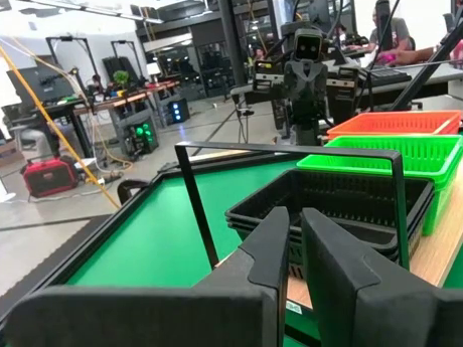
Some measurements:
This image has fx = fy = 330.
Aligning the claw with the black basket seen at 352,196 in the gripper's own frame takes 0.072 m to the right and 0.074 m down.
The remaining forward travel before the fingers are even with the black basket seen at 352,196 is 0.184 m.
